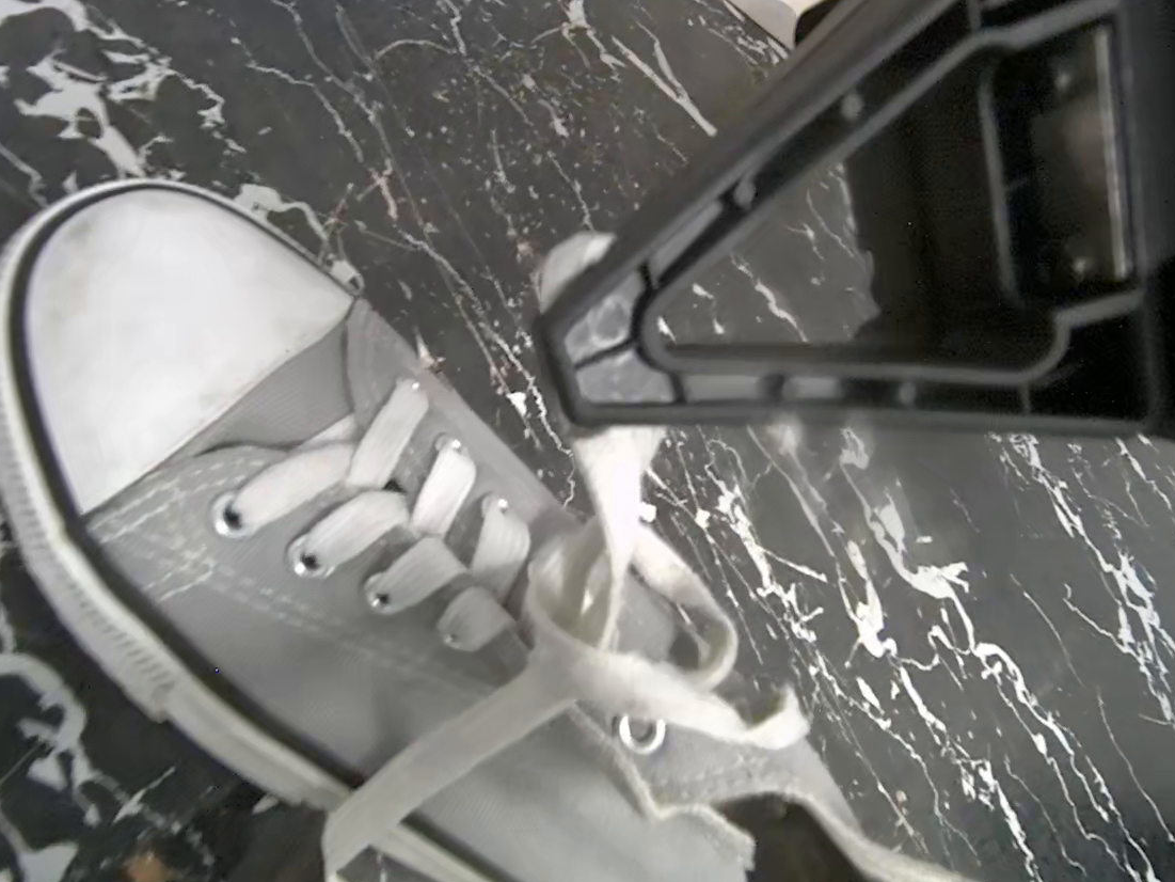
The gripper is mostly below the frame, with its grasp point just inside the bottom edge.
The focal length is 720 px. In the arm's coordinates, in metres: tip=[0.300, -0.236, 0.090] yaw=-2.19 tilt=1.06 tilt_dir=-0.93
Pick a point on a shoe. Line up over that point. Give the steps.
Shoe: at (260, 521)
Spot straight below the gripper: (411, 849)
Gap right in the image ≈ -0.040 m
Gap up in the image ≈ 0.051 m
Image right, in the arm's axes = (cos(yaw), sin(yaw)) = (cos(-2.19), sin(-2.19)) = (-0.580, -0.814)
Image up, in the arm's axes = (-sin(yaw), cos(yaw)) = (0.814, -0.580)
Move = gap right × image right + gap up × image up = -0.040 × (-0.580, -0.814) + 0.051 × (0.814, -0.580) = (0.065, 0.003) m
New position = tip + move = (0.300, -0.236) + (0.065, 0.003) = (0.365, -0.233) m
Length of the move = √(0.065² + 0.003²) = 0.065 m
Lined up to begin with (within 0.02 m)? 0.065 ≥ 0.02, so no
